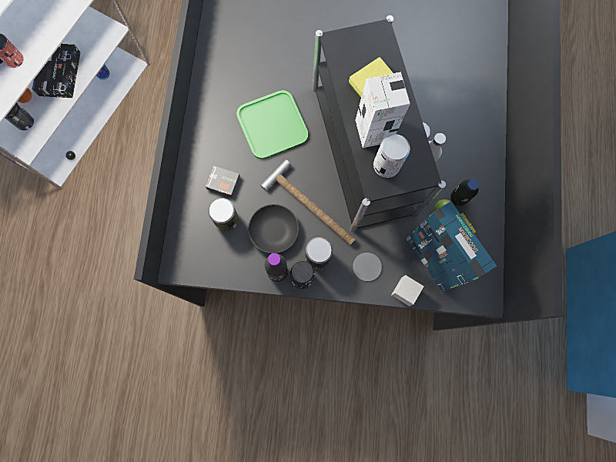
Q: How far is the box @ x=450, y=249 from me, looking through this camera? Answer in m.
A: 1.28 m
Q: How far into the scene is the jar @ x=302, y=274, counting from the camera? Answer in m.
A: 1.41 m
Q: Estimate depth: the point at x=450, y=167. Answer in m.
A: 1.61 m
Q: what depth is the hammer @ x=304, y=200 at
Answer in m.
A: 1.55 m
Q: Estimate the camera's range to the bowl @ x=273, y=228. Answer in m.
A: 1.55 m
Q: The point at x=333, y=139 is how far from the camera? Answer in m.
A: 1.61 m
